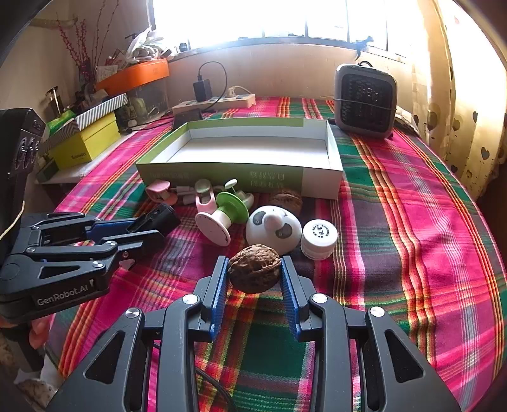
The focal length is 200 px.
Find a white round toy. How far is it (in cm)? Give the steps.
Pixel: (272, 226)
Edges: (248, 220), (300, 238)
Size in the image = √((300 - 248)² + (238 - 220)²) = 55 px
Actual size ≈ 4.3 cm
Depth = focal length × actual size / size in the image = 200 × 4.3 / 55 = 15.6 cm
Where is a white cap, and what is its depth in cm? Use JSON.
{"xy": [319, 238], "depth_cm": 13.2}
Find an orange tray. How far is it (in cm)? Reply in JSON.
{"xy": [134, 76], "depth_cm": 41.0}
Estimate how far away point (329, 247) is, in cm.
12.9
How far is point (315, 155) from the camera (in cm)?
24.7
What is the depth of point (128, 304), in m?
0.12
